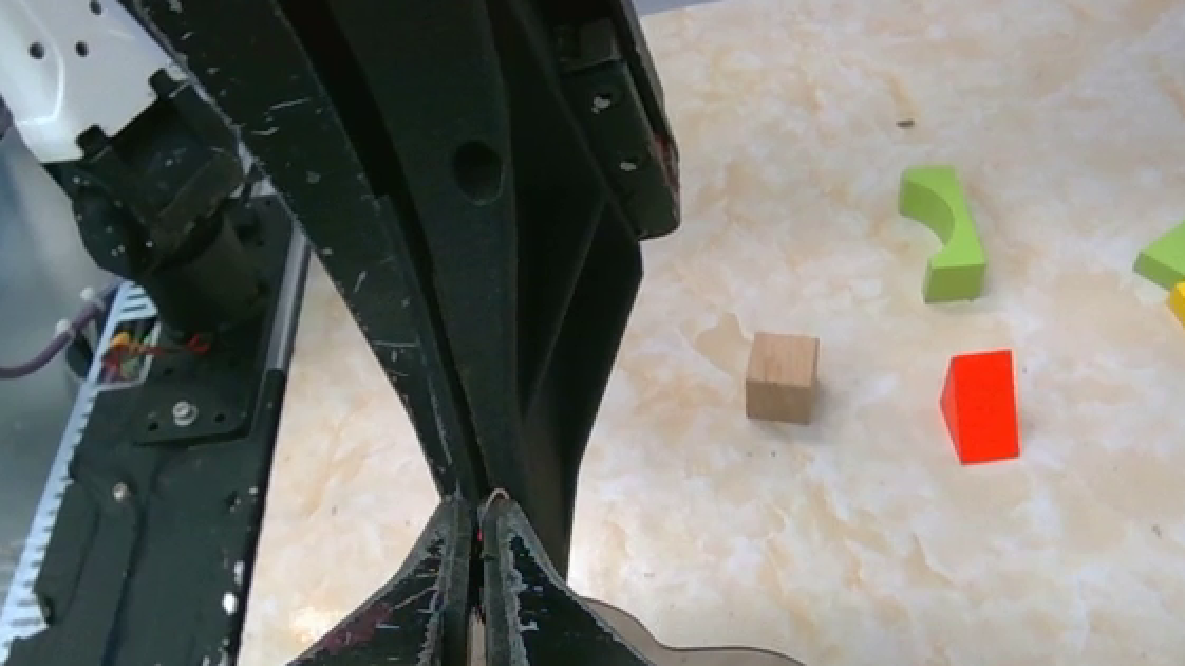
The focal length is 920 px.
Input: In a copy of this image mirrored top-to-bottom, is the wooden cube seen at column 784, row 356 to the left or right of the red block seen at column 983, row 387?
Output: left
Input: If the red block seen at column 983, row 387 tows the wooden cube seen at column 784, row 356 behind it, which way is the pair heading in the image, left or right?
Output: right
